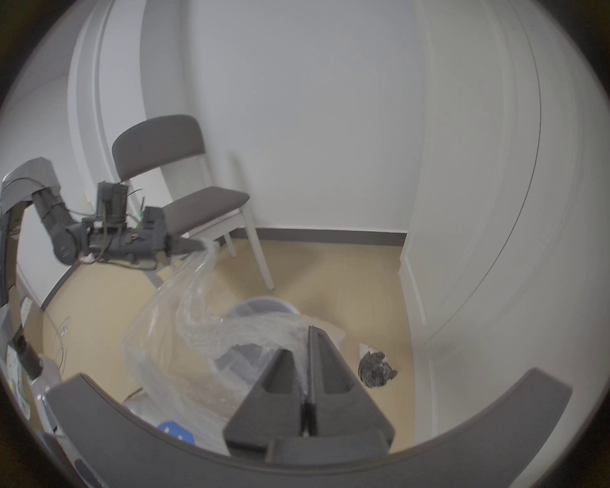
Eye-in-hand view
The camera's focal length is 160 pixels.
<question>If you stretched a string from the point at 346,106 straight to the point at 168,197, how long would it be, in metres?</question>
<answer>0.909 metres.</answer>
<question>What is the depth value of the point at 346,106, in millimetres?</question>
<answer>528 millimetres.</answer>
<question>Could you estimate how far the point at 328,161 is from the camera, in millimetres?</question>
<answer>686 millimetres.</answer>
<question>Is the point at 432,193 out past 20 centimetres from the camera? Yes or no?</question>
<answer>Yes.</answer>
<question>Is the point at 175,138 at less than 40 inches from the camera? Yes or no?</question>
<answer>Yes.</answer>
